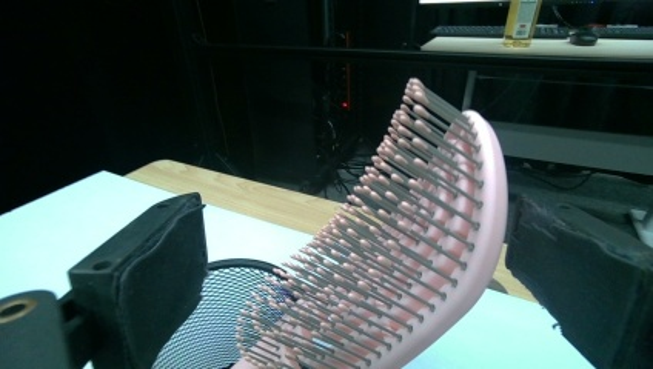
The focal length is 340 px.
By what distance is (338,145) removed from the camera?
1.890m

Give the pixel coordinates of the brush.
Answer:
[431,202]

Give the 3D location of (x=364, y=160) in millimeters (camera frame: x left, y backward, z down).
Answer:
(-231, -2020, -143)

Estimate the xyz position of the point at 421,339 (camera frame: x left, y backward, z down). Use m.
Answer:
(-0.025, -0.087, 0.040)

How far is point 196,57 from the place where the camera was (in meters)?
1.251

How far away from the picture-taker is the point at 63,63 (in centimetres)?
100.6

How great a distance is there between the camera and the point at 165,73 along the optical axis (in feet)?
4.246

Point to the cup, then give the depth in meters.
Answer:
(208,323), 0.200 meters

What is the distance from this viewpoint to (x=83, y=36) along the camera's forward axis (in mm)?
1035

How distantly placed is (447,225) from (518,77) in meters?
1.508

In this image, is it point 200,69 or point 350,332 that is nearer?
point 350,332

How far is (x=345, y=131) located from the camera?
1.998 metres

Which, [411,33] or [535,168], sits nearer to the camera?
[411,33]

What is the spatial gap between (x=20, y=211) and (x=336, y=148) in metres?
1.522

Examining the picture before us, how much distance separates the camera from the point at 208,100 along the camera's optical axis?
1.347 meters

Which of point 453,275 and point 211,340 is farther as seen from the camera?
point 211,340

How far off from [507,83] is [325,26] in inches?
36.09

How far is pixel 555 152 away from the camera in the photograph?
4.507 ft

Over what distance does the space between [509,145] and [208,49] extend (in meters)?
1.282
